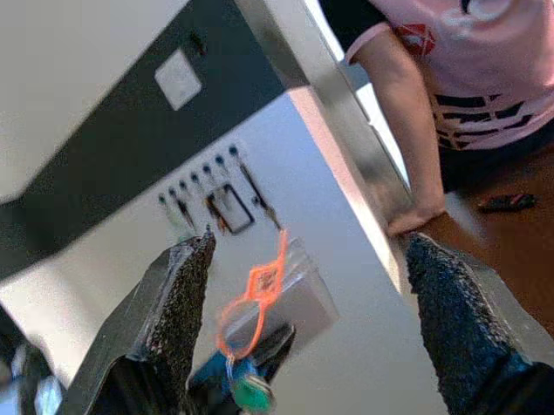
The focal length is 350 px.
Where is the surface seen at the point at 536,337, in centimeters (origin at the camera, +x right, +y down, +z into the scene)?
(4.9, 2.5, 6.8)

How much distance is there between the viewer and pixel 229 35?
63.8 centimetres

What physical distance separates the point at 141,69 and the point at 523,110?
778 mm

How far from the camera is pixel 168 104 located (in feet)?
2.444

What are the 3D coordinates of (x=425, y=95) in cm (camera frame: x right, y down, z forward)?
(27.5, -20.8, 65.2)

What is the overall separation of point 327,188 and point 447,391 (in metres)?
0.554

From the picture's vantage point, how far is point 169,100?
741 millimetres

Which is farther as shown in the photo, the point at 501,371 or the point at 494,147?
the point at 494,147

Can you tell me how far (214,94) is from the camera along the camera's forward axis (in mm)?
684

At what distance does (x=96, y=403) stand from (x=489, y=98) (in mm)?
794

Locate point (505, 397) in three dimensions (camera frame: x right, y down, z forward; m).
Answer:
(0.044, 0.036, 0.068)

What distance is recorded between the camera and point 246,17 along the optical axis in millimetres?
629

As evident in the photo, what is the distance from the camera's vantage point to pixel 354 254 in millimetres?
643

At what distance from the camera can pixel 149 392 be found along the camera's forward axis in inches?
2.70

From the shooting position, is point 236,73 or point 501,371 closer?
point 501,371

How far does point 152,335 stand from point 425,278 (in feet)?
0.238

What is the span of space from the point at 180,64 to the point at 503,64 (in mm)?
596

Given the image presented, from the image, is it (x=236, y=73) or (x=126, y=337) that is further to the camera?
(x=236, y=73)

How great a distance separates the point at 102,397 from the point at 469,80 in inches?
29.70

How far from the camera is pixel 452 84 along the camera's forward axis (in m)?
0.670

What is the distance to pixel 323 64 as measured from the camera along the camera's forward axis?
1042 millimetres
